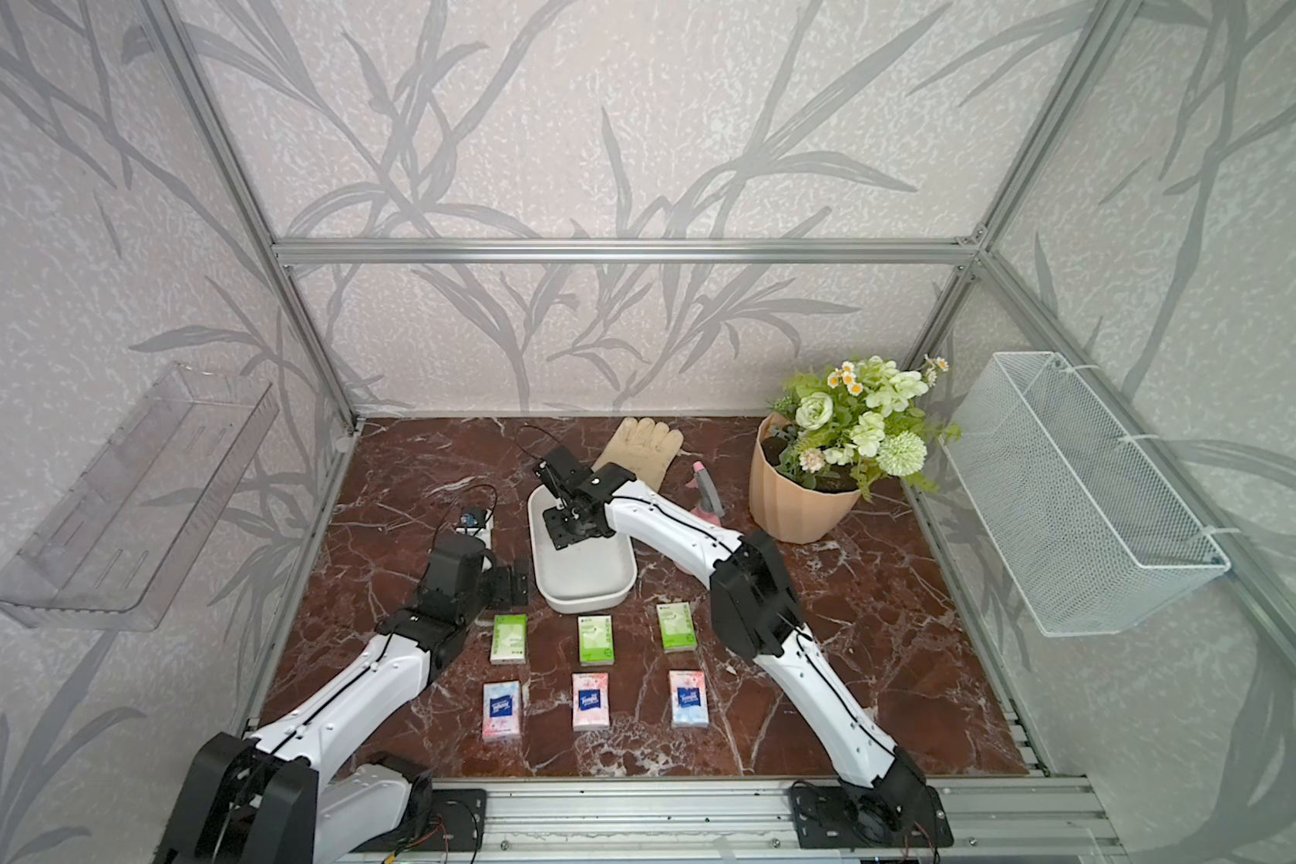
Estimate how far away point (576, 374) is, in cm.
119.3
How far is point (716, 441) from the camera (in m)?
1.195
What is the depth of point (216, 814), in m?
0.443
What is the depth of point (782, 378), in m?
1.214
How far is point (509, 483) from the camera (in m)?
1.118
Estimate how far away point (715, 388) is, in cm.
122.9
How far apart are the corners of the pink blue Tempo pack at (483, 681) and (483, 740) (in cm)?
7.8
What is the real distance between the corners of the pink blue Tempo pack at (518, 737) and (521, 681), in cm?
7.5
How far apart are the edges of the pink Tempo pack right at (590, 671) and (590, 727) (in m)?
0.076
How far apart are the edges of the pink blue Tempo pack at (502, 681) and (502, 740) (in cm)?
7.7
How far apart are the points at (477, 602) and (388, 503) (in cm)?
44.6
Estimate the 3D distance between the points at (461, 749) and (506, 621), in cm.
19.0
